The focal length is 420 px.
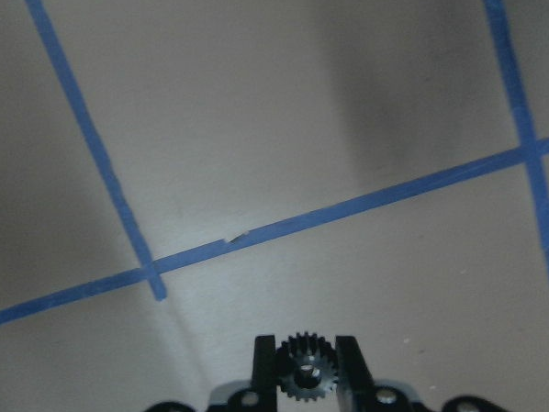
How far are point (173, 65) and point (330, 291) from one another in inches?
6.69

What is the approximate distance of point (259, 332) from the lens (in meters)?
0.287

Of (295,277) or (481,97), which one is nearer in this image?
(481,97)

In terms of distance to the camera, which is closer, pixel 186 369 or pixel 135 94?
pixel 135 94

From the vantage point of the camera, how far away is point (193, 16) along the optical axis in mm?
241

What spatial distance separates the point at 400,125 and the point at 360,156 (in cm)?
2.9

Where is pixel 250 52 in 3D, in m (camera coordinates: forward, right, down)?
(0.244, -0.014, -0.088)

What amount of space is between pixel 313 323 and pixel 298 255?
0.161 ft

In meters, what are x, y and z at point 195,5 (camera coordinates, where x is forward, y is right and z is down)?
(0.240, -0.045, -0.114)

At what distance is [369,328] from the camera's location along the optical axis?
28.1 centimetres

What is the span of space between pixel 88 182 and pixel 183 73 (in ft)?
0.301

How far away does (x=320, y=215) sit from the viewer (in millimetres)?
265

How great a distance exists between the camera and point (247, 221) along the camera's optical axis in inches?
10.58

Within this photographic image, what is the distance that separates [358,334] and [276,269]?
0.071 m

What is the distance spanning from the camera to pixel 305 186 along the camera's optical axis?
0.261m

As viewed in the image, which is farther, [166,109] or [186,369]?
[186,369]

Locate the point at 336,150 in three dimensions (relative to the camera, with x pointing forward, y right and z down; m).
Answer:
(0.254, 0.037, -0.034)

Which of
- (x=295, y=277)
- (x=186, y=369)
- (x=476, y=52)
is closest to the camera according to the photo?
(x=476, y=52)

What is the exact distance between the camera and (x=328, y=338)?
284 millimetres

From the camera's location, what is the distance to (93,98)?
25.6 centimetres

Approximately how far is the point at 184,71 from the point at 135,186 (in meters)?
0.078

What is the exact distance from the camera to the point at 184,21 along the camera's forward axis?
0.242 meters

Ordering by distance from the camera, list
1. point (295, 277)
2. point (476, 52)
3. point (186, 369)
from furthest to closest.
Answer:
point (186, 369)
point (295, 277)
point (476, 52)
